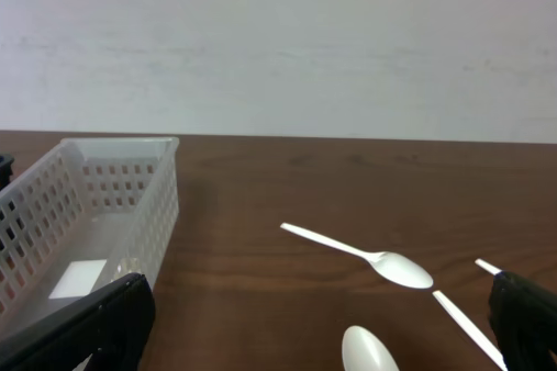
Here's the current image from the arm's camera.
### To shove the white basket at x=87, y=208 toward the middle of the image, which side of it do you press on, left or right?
Left

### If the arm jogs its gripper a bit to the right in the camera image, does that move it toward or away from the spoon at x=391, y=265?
Toward

